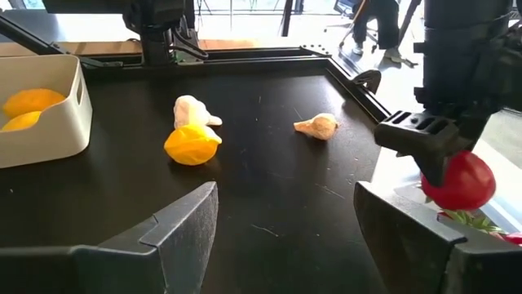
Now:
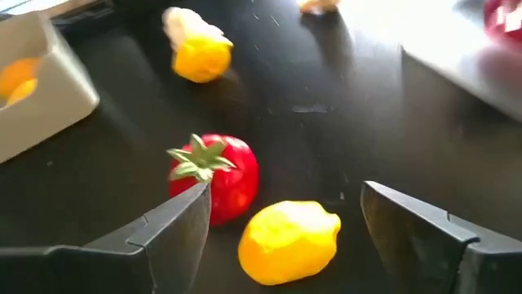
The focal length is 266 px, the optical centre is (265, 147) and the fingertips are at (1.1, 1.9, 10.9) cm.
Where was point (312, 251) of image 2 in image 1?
out of view
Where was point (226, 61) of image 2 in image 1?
[209, 156]
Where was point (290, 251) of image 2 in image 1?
out of view
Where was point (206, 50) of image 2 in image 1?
[195, 142]
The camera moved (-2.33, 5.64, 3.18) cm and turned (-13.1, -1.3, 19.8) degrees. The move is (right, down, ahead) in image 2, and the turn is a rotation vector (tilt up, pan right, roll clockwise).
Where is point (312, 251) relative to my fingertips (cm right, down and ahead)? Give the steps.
Match in image 1: out of view, so can't triangulate
Depth ≈ 16.1 cm
Right of the camera = (x - centre x) * depth / focal length = (312 - 265) * 16.1 / 266 = 2.8 cm
Down from the camera = (y - centre y) * depth / focal length = (251 - 147) * 16.1 / 266 = 6.3 cm
Offset = (right, down, depth) - fingertips = (2.8, 6.3, 16.1) - (1.1, 1.9, 10.9) = (1.7, 4.4, 5.2) cm
Between the fingers? no
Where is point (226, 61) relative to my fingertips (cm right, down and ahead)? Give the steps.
Match in image 1: (209, 156)
Lens distortion: small
With the camera's turn undone = (209, 156) rotated by (13.1, 1.3, -19.8) degrees = (211, 114)
Shift in y = 114 - 61 = 53 px
Pixels from centre = 114 - 147 = -33 px
Depth = (focal length * move down - pixels from centre * move ahead) / shift = (266 * 5.64 - (-33) * 3.18) / 53 = (1500.24 - (-104.94)) / 53 = 1605.18 / 53 = 30.3 cm
Right of the camera = (x - centre x) * depth / focal length = (226 - 265) * 30.3 / 266 = -4.4 cm
Down from the camera = (y - centre y) * depth / focal length = (61 - 147) * 30.3 / 266 = -9.8 cm
Offset = (right, down, depth) - fingertips = (-4.4, -9.8, 30.3) - (1.1, 1.9, 10.9) = (-5.5, -11.7, 19.4) cm
Between the fingers? no
